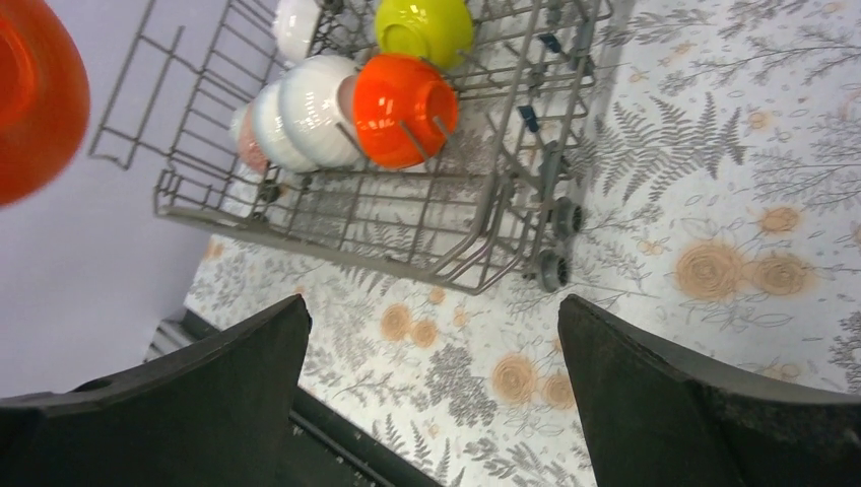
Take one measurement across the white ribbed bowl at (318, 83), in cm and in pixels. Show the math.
True span: about 11.0 cm
Opposite edges: (317, 56), (321, 167)
Span in pixels = sqrt((321 - 317)^2 + (167 - 56)^2) = 111 px
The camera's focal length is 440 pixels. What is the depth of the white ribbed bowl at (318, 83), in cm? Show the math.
Distance from the camera = focal length * true span / span in pixels = 440 * 11.0 / 111 = 43.6 cm
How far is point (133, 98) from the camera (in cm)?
68.0
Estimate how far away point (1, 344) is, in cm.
62.2
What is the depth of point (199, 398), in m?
0.081
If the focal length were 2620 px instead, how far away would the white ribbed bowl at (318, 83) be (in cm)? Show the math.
Distance from the camera = focal length * true span / span in pixels = 2620 * 11.0 / 111 = 259.6 cm
